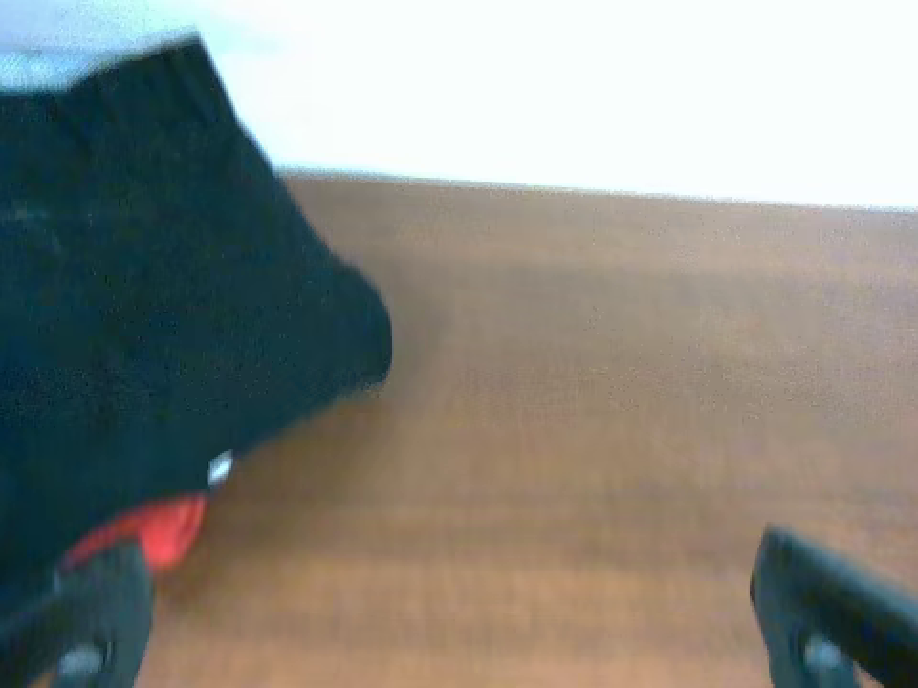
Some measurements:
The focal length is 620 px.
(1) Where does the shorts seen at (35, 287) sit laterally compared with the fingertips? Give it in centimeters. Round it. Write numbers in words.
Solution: Seventeen centimetres left.
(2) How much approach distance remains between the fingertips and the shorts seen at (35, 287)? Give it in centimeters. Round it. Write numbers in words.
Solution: Sixteen centimetres.
